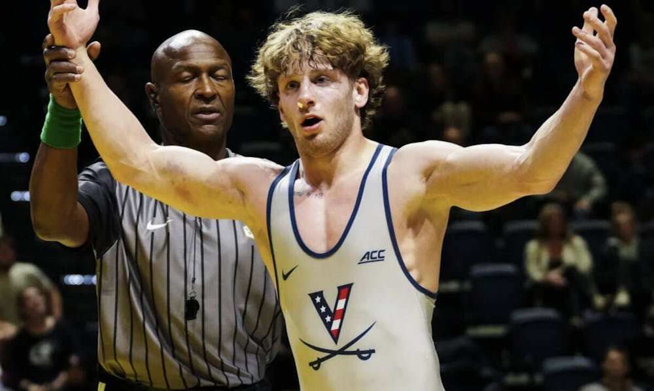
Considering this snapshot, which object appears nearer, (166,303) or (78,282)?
(166,303)

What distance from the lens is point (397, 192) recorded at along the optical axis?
554 cm

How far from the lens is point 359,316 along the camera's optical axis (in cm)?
541

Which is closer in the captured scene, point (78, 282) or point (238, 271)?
point (238, 271)

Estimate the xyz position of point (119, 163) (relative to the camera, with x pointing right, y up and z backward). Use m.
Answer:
(-0.62, 0.10, -5.69)

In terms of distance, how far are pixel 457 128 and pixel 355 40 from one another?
13420mm

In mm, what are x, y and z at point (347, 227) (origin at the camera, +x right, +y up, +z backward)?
(60, -94, -5519)

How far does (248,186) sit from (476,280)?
10348 mm

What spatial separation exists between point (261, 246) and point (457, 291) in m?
10.8

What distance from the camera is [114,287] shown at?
6696 millimetres

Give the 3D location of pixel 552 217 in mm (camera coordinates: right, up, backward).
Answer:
(1984, -193, -16654)

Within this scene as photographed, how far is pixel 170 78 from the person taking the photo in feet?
23.2

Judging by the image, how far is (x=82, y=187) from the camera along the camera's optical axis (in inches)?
264

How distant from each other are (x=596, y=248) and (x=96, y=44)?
12214 millimetres

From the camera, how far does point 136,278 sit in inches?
265

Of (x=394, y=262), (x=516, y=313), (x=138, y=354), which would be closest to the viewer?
(x=394, y=262)

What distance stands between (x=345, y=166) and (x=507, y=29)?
648 inches

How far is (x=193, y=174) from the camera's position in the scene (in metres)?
5.80

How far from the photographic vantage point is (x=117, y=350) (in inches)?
262

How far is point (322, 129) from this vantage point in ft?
18.6

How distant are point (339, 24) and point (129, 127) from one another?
2.45ft

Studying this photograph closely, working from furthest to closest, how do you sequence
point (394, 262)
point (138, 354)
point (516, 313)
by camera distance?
point (516, 313), point (138, 354), point (394, 262)

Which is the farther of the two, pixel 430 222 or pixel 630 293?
pixel 630 293
